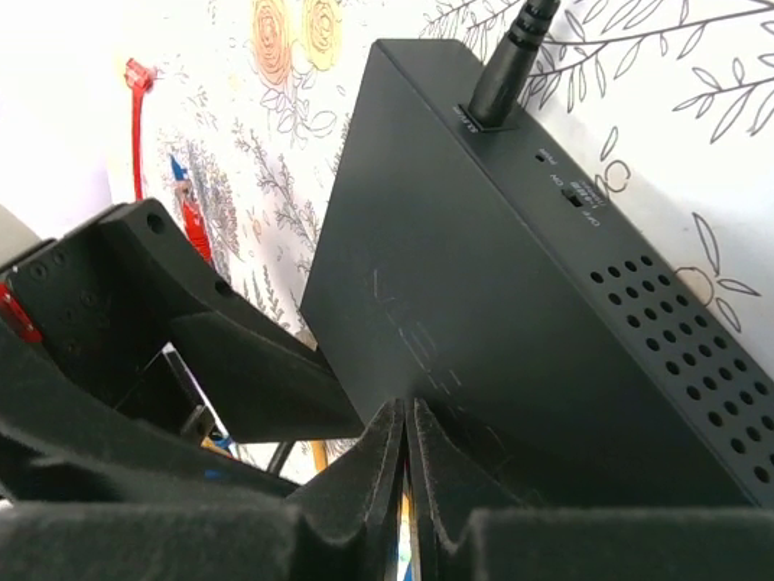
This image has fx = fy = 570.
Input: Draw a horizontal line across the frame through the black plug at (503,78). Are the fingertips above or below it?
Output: below
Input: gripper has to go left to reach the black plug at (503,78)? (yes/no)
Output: no
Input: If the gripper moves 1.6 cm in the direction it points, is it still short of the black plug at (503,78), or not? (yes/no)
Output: yes
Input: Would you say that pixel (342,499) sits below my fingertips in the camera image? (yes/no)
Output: yes
